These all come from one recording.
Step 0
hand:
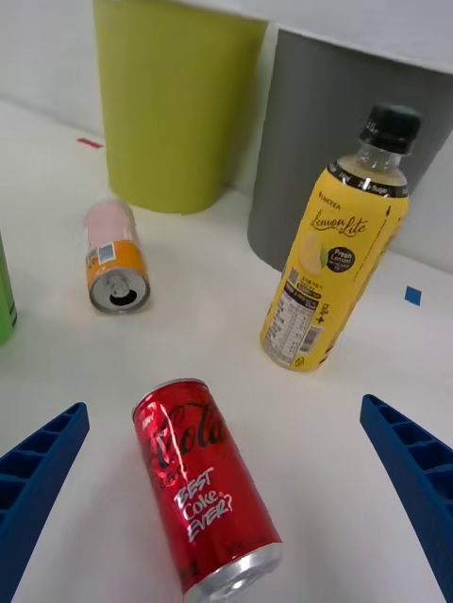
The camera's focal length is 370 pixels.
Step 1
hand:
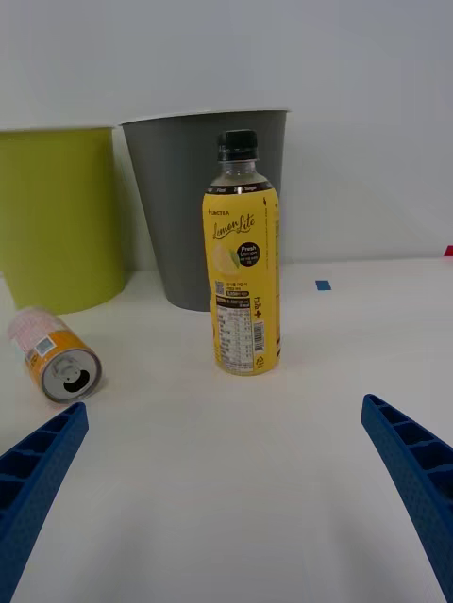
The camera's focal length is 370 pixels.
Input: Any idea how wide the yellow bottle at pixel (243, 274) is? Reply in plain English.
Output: The breadth of the yellow bottle at pixel (243, 274) is about 61 millimeters.
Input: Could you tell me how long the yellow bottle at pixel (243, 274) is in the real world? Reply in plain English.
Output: Measured along its longest side, the yellow bottle at pixel (243, 274) is about 207 millimeters.
